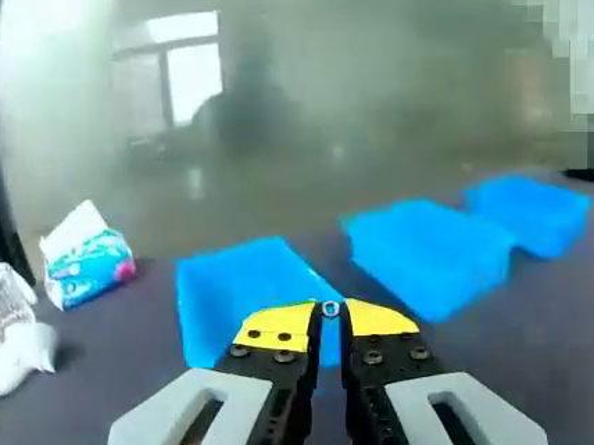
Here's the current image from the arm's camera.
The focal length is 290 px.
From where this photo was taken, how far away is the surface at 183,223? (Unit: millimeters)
Around 437 millimeters.

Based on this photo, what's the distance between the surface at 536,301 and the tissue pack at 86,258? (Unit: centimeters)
Somewhere around 50.1 centimeters.

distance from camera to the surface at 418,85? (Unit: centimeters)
About 46.1 centimeters from the camera.

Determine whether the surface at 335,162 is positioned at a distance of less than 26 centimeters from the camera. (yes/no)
no

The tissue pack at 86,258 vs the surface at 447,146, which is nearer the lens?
Should be the tissue pack at 86,258.

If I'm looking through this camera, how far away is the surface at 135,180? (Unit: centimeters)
Depth: 39.5 centimeters.

